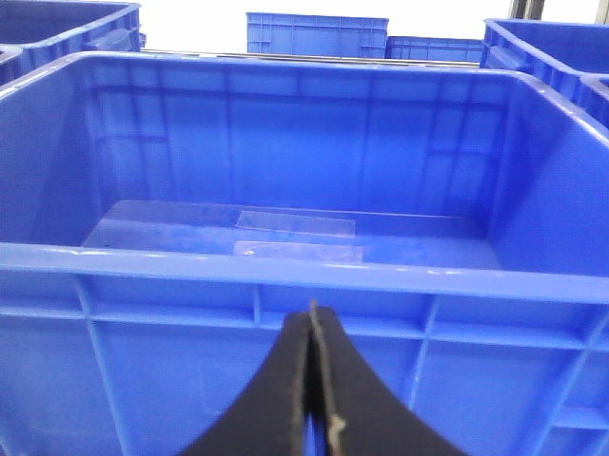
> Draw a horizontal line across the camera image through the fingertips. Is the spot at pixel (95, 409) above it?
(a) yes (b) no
b
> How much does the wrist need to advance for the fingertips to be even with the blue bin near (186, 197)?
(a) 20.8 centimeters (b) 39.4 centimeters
b
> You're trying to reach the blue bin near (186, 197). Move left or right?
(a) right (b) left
b
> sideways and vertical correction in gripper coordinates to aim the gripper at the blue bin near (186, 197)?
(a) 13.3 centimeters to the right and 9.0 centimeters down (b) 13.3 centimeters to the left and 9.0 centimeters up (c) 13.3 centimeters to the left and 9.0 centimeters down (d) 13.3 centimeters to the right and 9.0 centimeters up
c
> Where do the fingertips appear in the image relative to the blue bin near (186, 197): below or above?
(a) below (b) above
a
